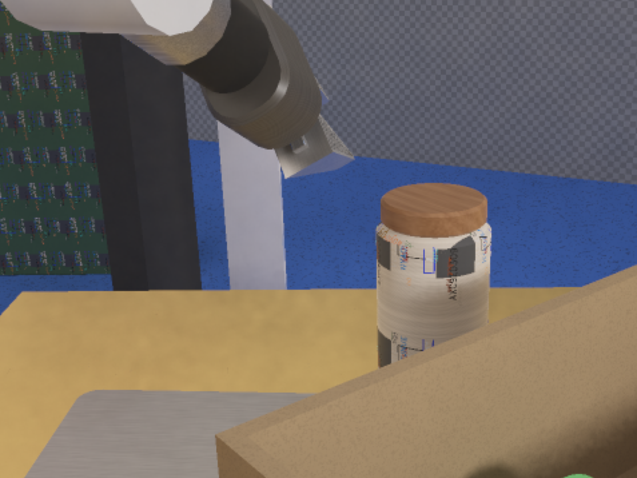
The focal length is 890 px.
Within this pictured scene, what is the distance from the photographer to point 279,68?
0.508 metres

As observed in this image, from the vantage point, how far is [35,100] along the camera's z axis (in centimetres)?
251.1

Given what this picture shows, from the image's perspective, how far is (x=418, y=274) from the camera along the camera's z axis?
0.519 metres

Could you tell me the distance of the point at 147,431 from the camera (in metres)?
0.539

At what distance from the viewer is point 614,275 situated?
436 millimetres

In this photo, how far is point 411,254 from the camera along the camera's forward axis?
517 millimetres

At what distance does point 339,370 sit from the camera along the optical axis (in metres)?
0.604

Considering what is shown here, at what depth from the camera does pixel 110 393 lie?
1.917ft
